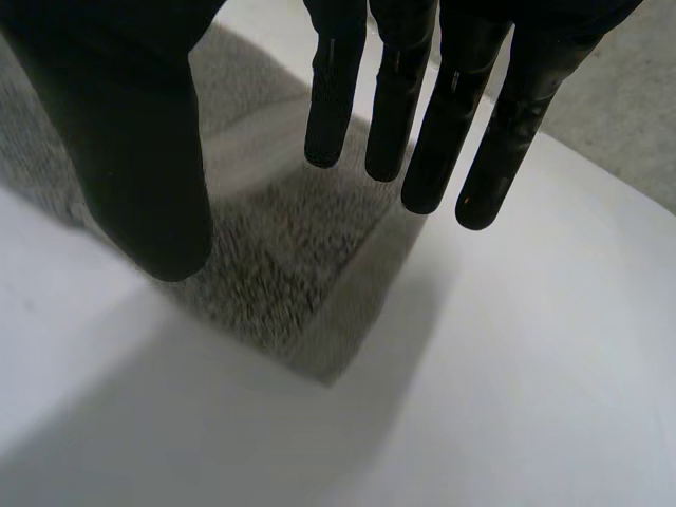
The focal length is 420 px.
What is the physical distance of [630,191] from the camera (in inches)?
20.50

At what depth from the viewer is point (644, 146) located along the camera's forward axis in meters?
0.528

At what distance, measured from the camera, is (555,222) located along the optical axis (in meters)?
0.402

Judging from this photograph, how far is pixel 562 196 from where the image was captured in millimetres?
443

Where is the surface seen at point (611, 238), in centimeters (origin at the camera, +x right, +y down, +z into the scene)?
(28.4, -1.2, 42.3)

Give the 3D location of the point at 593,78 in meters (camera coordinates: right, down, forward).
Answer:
(0.326, -0.216, 0.519)

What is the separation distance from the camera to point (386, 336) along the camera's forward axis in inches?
9.47

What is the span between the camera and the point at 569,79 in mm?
530

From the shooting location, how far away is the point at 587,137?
0.552 m

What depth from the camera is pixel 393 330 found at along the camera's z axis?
0.806ft

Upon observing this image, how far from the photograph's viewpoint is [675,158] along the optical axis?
0.521 metres

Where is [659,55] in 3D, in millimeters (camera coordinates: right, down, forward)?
(379, -227, 480)
